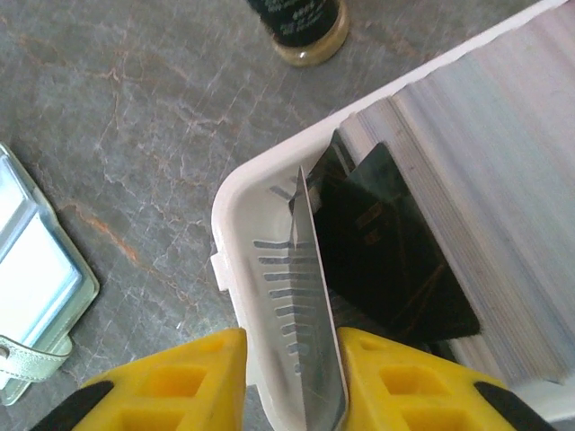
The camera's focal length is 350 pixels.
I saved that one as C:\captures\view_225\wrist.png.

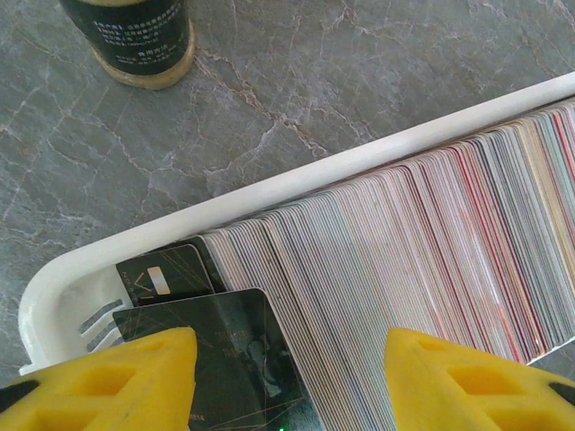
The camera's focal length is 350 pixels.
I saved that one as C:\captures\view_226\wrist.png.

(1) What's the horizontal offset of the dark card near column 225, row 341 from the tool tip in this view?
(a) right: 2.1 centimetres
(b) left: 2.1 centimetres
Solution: b
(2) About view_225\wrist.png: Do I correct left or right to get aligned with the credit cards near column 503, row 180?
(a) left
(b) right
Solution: b
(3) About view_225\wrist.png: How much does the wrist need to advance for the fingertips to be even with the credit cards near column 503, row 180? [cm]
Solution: 1.5 centimetres
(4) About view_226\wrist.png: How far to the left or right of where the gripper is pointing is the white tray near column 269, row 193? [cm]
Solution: left: 0.8 centimetres
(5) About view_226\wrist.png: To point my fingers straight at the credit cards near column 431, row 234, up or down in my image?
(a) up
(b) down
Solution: a
